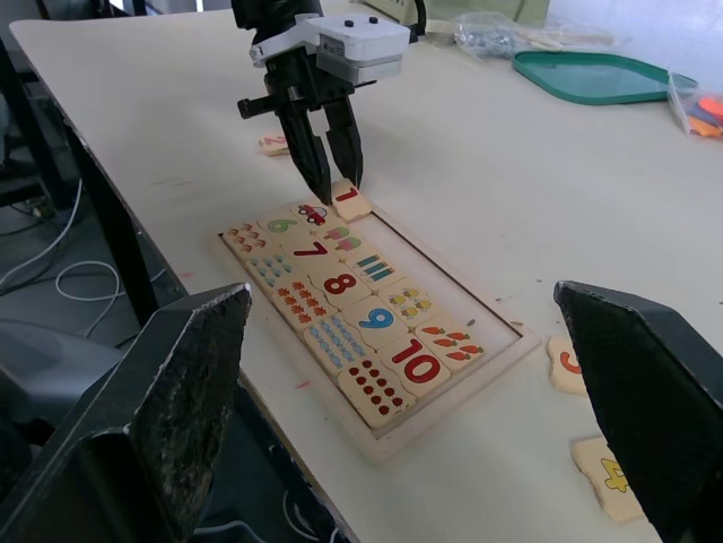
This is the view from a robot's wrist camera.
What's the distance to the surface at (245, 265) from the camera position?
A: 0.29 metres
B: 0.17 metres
A
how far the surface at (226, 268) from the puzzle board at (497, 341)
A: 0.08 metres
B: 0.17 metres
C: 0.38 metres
B
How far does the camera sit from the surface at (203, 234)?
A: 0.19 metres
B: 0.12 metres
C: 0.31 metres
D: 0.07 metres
C
